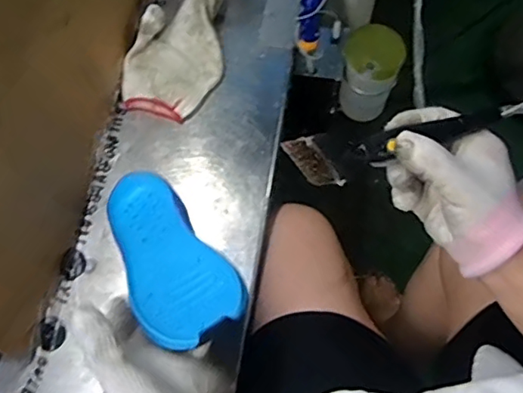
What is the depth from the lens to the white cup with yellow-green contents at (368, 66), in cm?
77.9
